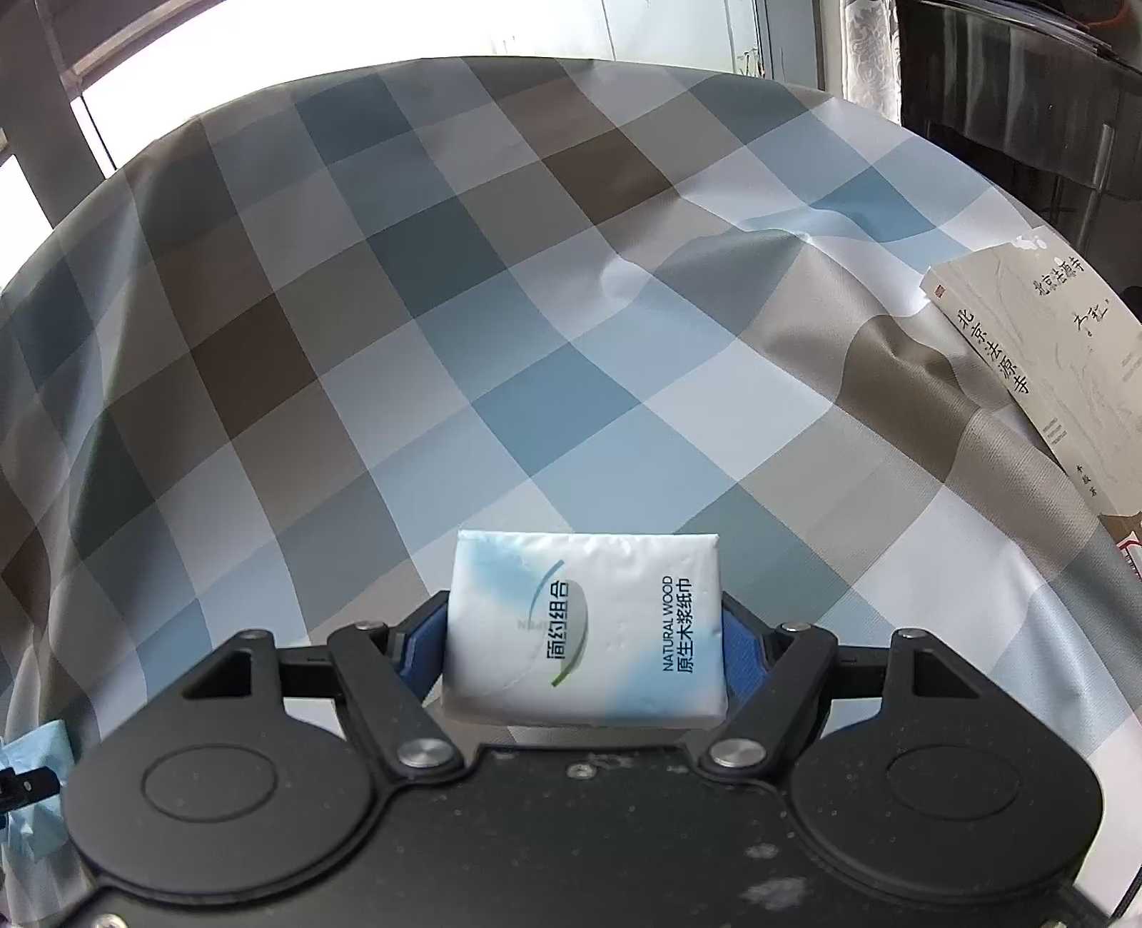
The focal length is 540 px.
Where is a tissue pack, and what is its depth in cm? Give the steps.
Pixel: (564, 629)
Endpoints: (448, 626), (721, 632)
Size in pixels = sqrt((721 - 448)^2 + (632 - 626)^2) = 273 px
Physical size: about 6.6 cm
Depth = focal length * physical size / size in pixels = 540 * 6.6 / 273 = 13.1 cm
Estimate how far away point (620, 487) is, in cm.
21.7
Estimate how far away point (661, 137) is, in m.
0.308
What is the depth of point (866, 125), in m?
0.272
